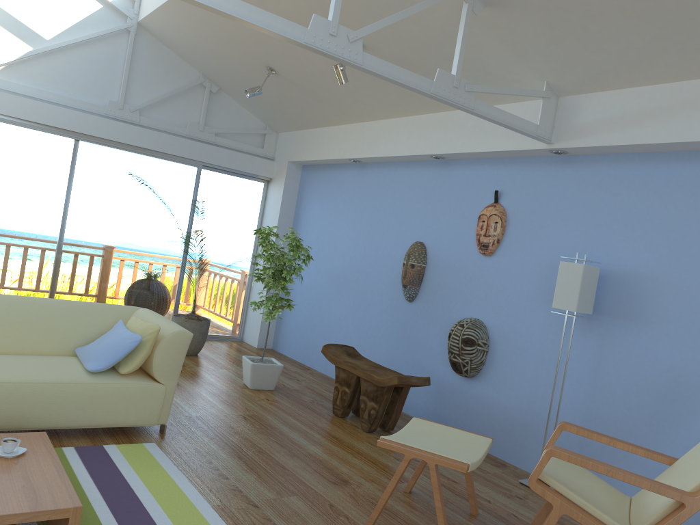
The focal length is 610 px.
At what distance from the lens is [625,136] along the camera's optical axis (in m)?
3.67

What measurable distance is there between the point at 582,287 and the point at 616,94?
1212 mm

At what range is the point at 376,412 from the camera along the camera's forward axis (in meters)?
4.38

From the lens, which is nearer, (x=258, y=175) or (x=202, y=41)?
(x=202, y=41)

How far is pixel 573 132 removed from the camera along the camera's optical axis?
13.0 feet

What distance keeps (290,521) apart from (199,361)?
10.6ft

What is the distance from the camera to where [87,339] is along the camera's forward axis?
3.93m

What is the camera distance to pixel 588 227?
4019 mm

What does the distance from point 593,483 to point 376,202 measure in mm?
3541

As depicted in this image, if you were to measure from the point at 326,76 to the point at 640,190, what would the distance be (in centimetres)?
285

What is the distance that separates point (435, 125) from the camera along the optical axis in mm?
5062

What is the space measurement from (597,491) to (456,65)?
94.2 inches

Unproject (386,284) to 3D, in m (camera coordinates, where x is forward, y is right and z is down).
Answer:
(5.62, 0.34, 0.20)

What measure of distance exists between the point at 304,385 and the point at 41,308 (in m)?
2.48

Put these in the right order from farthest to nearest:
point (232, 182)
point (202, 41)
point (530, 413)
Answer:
point (232, 182)
point (202, 41)
point (530, 413)

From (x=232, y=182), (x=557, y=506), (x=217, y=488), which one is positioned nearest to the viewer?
(x=557, y=506)

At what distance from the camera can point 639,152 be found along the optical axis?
3.78 meters

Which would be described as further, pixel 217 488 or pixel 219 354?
pixel 219 354

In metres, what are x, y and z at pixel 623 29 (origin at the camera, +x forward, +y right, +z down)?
(3.28, 1.48, -1.26)

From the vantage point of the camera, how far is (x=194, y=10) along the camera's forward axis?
5.42 metres

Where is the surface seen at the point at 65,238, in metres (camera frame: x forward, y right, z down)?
(6.09, -2.86, -0.24)

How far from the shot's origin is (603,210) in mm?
3949

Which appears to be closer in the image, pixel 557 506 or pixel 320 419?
pixel 557 506
